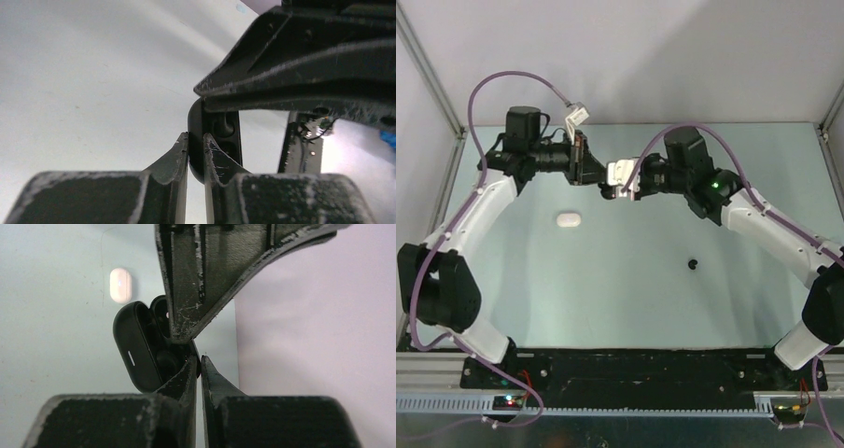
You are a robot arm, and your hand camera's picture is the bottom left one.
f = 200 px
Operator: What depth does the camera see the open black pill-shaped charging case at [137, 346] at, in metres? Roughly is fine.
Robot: 0.12
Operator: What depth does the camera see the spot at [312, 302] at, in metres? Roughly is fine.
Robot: 0.47
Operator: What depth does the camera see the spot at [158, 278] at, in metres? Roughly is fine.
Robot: 0.45
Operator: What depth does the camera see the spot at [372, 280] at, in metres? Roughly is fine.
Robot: 0.40
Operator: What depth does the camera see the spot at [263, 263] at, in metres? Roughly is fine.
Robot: 0.11
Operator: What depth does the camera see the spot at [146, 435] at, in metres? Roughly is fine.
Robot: 0.03
